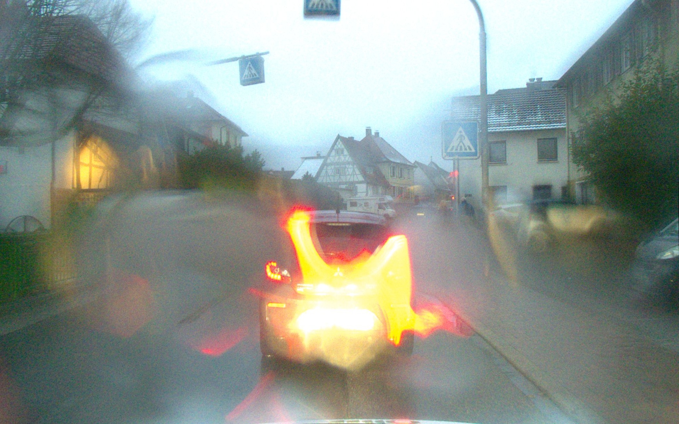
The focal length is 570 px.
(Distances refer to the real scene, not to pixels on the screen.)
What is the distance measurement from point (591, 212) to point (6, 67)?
15135mm

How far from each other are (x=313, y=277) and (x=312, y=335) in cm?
52

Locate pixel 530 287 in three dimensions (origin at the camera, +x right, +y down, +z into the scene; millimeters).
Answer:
(3312, 1350, 10198)

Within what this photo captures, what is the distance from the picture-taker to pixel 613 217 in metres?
14.9

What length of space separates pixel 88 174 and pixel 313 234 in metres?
23.0

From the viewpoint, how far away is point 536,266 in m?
13.7

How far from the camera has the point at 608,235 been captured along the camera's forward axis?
16529mm

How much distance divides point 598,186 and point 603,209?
62 cm

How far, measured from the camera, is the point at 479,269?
1284cm

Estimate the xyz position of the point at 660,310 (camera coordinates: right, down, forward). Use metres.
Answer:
(4.26, 1.31, 7.72)

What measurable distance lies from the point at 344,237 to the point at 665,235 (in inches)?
227

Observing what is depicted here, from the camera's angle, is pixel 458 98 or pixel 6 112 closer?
pixel 6 112

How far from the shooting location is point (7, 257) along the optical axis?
8.79 meters

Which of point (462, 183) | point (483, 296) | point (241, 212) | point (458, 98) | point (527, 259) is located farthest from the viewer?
point (458, 98)

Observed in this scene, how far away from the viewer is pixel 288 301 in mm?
5452

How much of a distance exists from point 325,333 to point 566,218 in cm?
1312

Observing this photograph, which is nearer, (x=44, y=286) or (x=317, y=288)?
(x=317, y=288)

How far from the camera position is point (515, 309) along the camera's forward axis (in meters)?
8.29

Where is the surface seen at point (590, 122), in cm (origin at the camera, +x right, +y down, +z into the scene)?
(657, -221, 1531)

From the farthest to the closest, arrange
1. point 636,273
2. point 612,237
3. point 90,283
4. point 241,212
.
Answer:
point 241,212, point 612,237, point 90,283, point 636,273

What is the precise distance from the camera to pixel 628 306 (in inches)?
319

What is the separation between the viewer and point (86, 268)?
36.5ft

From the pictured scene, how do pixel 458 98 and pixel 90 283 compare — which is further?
pixel 458 98
